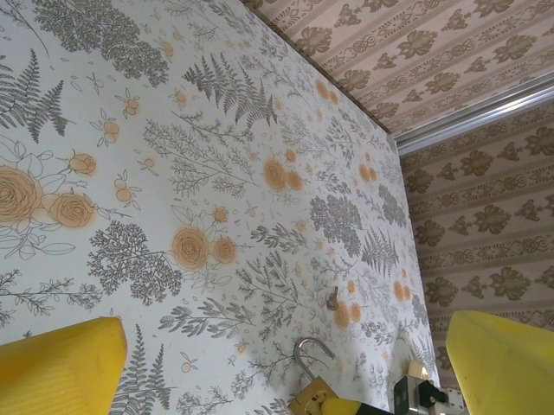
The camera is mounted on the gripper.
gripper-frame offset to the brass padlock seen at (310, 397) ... Right: 1.2 inches, down: 10.5 inches, forward: 6.5 inches.
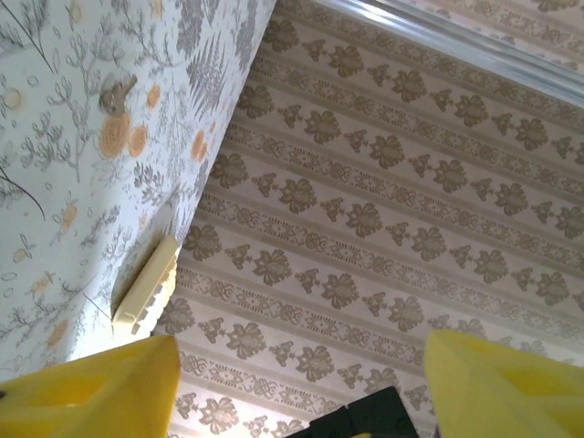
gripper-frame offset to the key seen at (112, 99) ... Left: 4.9 inches, up: 1.6 inches, forward: 6.9 inches.
